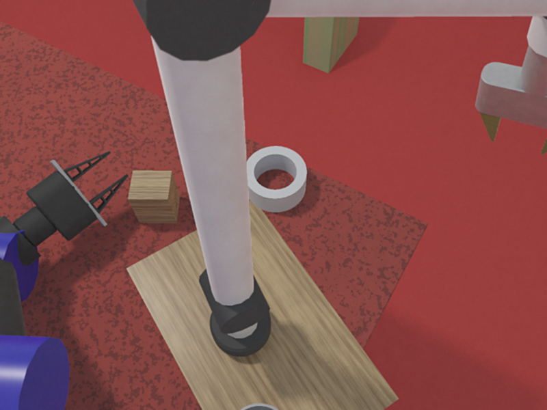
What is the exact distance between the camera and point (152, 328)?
0.852 meters

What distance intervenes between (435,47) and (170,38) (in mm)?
2108

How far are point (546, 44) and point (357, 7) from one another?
0.971 feet

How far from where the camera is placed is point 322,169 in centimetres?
189.3

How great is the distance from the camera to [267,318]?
81.9cm

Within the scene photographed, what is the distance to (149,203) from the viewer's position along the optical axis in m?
0.891

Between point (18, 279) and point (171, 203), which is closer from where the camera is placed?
point (18, 279)

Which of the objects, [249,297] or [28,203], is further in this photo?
[28,203]

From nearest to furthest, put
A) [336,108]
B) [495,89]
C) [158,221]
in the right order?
1. [495,89]
2. [158,221]
3. [336,108]

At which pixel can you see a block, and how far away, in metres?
[154, 196], 0.880 metres

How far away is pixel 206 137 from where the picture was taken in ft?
1.270

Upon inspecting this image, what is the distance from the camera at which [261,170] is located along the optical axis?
38.84 inches

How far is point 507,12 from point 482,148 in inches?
62.37

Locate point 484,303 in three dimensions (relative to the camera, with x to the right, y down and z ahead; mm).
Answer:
(646, 300, 1634)

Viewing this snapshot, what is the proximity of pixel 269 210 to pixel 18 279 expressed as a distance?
41.5 centimetres

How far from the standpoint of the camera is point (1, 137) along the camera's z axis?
3.453ft

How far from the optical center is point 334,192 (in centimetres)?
97.4

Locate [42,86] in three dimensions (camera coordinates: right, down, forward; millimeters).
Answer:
(-483, -249, 1118)
